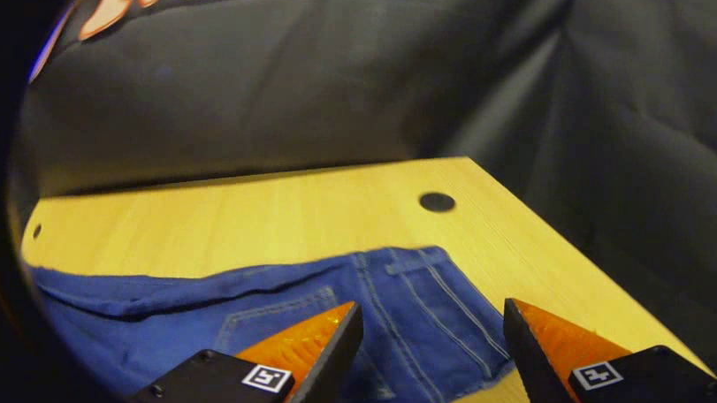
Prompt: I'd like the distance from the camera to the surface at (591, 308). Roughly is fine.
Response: roughly 22 centimeters

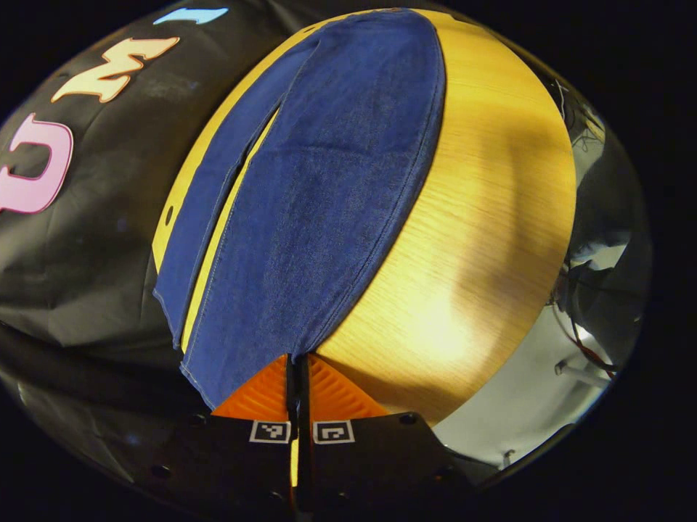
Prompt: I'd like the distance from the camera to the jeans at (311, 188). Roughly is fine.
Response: roughly 15 centimeters

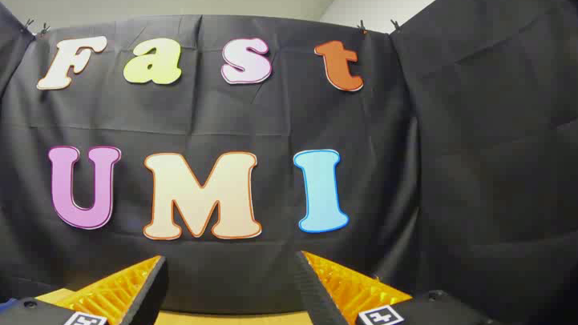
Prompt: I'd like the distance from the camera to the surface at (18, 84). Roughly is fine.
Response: roughly 51 centimeters

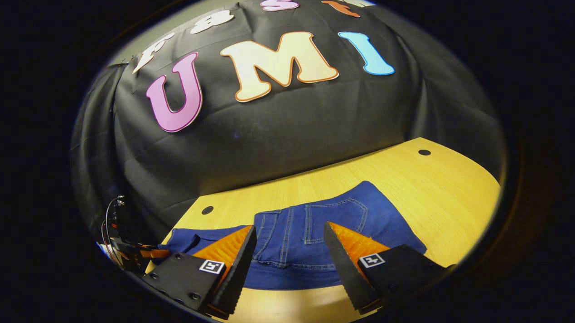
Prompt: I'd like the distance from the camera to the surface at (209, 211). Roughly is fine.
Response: roughly 49 centimeters

